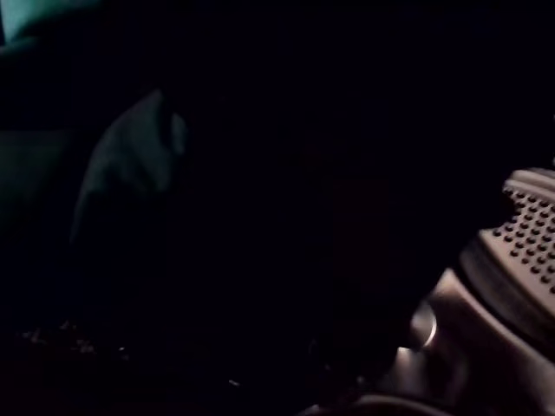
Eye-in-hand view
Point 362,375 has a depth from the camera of 8.8 centimeters.
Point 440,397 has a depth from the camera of 16.6 centimeters.
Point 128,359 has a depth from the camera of 7.8 centimeters.
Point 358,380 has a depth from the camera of 8.7 centimeters.
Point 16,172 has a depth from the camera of 7.7 centimeters.
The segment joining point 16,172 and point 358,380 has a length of 12.3 centimeters.
